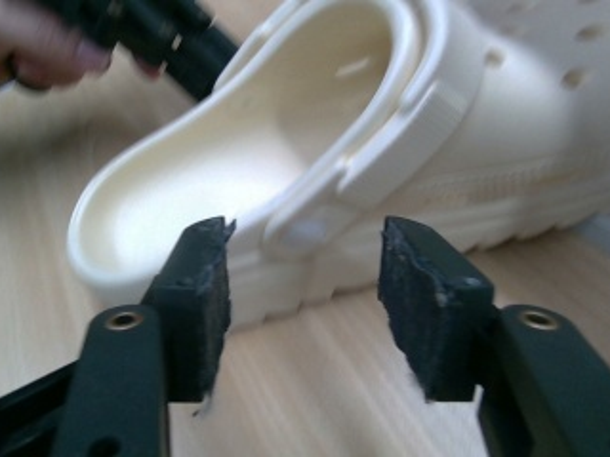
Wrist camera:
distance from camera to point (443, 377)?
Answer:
Approx. 0.078 meters
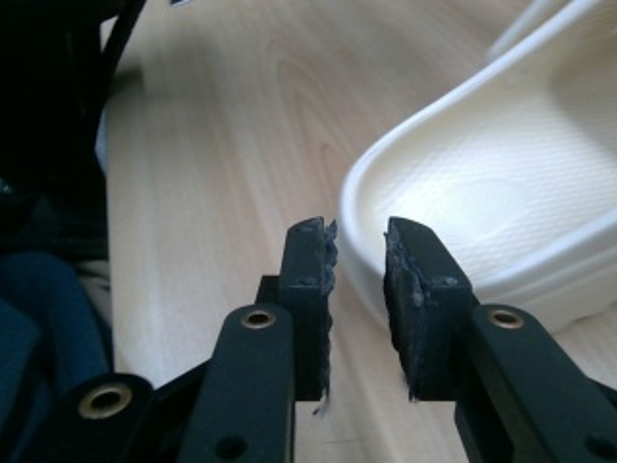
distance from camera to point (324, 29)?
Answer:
Approx. 0.292 meters
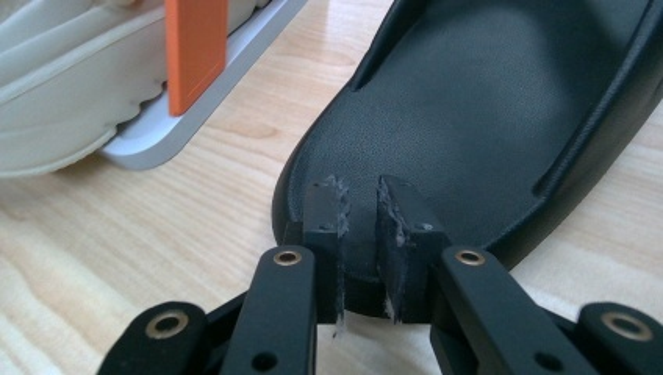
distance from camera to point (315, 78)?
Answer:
Approx. 0.182 meters
